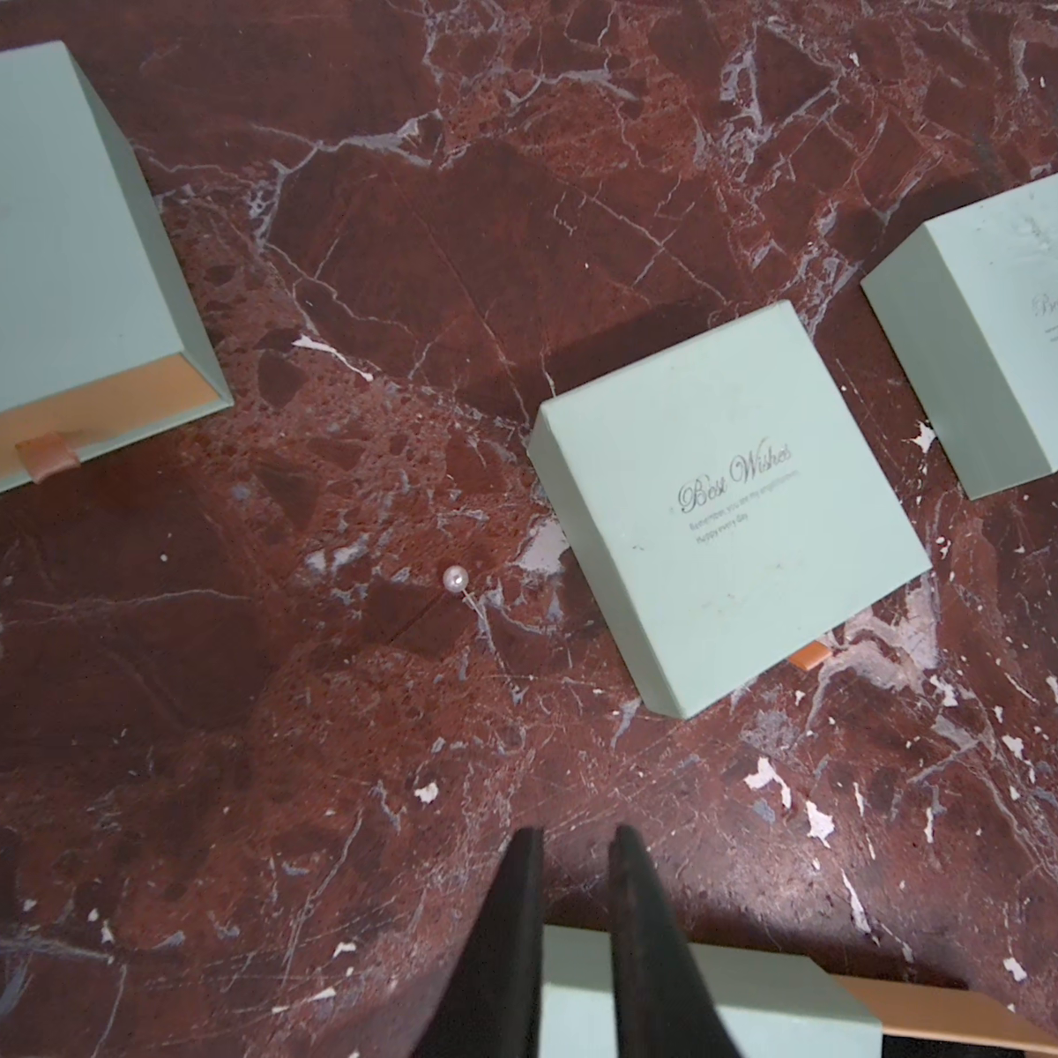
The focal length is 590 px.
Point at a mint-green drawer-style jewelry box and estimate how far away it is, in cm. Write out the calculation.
Pixel: (734, 523)
Edges: (649, 357), (795, 650)
Size in the image = √((795 - 649)² + (650 - 357)²) = 327 px
True size ≈ 9.0 cm
Depth = focal length · true size / size in the image = 590 · 9.0 / 327 = 16.2 cm
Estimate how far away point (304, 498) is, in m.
0.185
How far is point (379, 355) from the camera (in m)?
0.198
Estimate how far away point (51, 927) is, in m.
0.153
